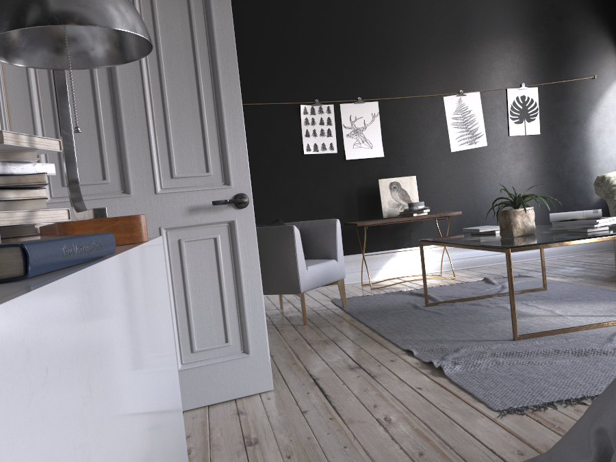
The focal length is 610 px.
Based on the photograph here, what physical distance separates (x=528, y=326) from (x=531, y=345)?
490mm

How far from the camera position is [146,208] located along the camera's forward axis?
113 inches

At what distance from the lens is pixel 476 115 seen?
23.9 ft

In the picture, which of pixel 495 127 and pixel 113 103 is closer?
pixel 113 103

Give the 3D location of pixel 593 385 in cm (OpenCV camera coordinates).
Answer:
(126, 68, 268)

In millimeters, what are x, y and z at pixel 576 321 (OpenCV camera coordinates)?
(1739, 585, 3937)

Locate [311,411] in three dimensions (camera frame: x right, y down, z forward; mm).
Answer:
(17, 818, 2739)

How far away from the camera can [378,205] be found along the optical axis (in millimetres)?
7098

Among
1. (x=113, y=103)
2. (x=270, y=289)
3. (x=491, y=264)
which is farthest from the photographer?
(x=491, y=264)

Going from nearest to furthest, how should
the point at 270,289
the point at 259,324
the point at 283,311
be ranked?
the point at 259,324
the point at 270,289
the point at 283,311

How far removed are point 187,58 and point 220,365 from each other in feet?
4.97

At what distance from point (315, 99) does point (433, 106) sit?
1.42 metres

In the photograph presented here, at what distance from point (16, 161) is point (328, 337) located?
3.11 meters

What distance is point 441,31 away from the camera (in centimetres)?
720

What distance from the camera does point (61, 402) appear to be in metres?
0.40

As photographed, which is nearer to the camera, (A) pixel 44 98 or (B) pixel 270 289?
(A) pixel 44 98

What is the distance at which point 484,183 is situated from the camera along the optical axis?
7.33 meters

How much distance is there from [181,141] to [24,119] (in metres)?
0.69

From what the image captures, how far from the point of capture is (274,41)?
22.5 ft

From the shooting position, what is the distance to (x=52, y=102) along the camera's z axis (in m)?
2.71

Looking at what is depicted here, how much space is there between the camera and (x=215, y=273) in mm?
3017

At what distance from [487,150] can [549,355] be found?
4.53 meters
